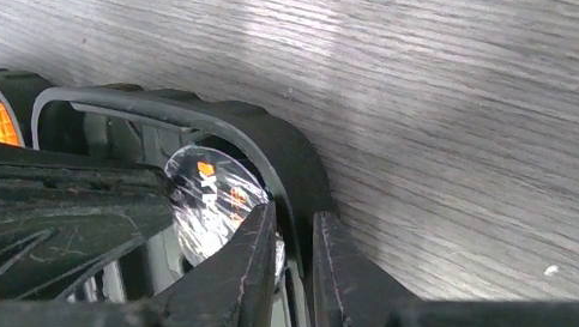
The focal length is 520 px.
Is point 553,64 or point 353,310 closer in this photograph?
point 353,310

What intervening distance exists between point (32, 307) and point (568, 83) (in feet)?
0.391

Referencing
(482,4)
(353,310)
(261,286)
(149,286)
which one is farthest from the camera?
(149,286)

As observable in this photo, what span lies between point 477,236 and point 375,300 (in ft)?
0.241

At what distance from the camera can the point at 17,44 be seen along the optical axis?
27.9 cm

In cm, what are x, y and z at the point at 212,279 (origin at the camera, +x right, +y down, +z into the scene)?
(-1.3, 2.0, 9.1)

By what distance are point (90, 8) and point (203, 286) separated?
0.593 ft

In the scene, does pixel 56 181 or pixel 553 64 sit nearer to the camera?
pixel 553 64

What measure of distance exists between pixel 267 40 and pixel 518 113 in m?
0.082

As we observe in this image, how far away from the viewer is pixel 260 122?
15.5cm

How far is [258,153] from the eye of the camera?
0.143 m

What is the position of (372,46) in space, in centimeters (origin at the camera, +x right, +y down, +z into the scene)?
(2.3, -3.3, 14.7)

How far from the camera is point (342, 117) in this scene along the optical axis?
0.525ft

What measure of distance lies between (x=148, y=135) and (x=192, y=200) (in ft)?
0.190

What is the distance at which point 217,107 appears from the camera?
0.162 m

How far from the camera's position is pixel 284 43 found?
6.54 inches

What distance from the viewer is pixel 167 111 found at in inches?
6.37

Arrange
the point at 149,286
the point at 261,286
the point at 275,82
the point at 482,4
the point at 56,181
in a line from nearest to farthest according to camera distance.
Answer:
1. the point at 261,286
2. the point at 482,4
3. the point at 56,181
4. the point at 275,82
5. the point at 149,286

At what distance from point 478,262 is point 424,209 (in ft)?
0.069

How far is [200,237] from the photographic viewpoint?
0.567 feet

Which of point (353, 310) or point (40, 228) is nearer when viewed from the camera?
point (353, 310)

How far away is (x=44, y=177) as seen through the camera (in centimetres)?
14.7

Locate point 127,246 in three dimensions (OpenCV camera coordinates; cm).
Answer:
(-5.0, 2.6, 16.3)
